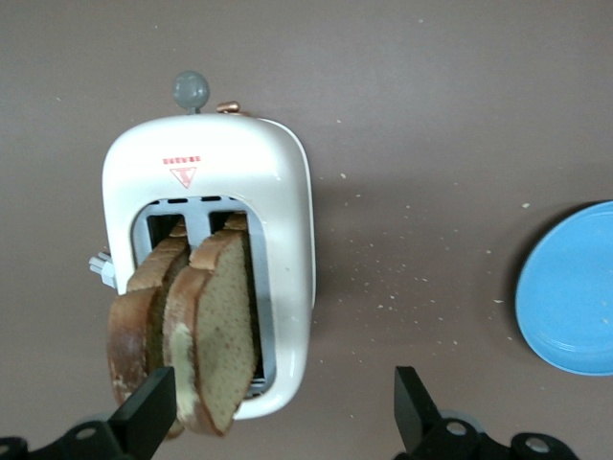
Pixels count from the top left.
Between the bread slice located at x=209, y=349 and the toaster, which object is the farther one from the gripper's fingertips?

the toaster

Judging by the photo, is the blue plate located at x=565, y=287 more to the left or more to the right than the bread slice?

right

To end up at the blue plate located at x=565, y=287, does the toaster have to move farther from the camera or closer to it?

farther

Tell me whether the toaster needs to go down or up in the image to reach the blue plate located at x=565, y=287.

down

